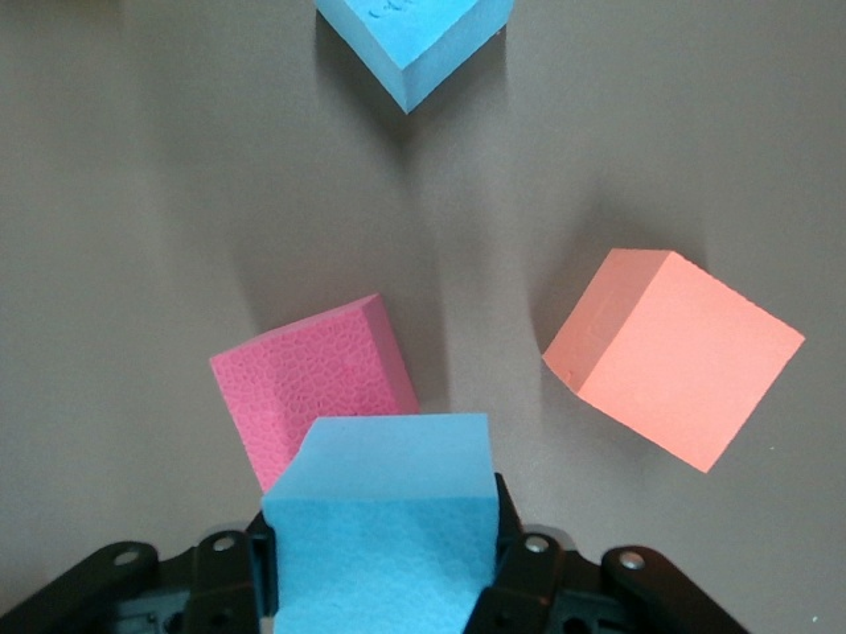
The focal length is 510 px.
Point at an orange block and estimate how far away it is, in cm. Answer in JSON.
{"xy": [668, 350], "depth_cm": 18.4}
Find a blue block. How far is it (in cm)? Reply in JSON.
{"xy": [384, 509], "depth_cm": 11.9}
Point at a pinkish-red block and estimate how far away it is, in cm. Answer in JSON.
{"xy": [331, 363], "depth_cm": 18.6}
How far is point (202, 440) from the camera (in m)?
0.252
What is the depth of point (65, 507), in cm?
25.7
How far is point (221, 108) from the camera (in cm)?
22.9
